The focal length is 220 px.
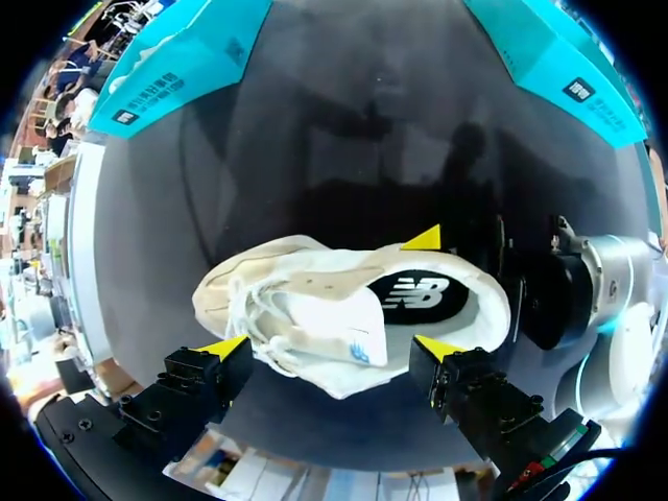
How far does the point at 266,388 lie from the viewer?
26.2 centimetres

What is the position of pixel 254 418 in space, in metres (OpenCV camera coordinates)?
(-0.129, 0.268, 0.275)

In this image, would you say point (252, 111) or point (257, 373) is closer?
point (252, 111)

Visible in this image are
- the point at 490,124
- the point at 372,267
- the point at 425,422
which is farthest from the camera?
the point at 425,422

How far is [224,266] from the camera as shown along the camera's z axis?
0.203 m

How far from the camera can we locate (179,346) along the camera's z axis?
0.292 meters

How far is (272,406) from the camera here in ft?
0.865

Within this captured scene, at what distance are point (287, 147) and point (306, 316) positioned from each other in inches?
7.43

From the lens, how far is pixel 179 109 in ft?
0.852

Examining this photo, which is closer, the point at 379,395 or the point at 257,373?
the point at 379,395

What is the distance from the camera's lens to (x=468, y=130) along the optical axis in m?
0.189

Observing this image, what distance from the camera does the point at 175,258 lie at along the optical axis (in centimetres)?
27.5

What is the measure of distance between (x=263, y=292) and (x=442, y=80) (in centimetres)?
31.1

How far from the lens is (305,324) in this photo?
0.149 metres

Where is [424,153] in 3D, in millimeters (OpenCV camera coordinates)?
(97, -108, 203)

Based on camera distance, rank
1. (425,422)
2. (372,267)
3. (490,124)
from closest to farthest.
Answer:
(372,267), (490,124), (425,422)

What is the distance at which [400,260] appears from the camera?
0.470ft

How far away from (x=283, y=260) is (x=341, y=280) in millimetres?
64

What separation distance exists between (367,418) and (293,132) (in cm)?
37.6

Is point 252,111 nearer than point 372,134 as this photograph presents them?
No

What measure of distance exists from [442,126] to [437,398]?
0.252 metres

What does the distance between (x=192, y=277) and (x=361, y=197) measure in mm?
252

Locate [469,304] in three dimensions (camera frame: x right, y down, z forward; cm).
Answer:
(12.0, 4.3, 16.5)
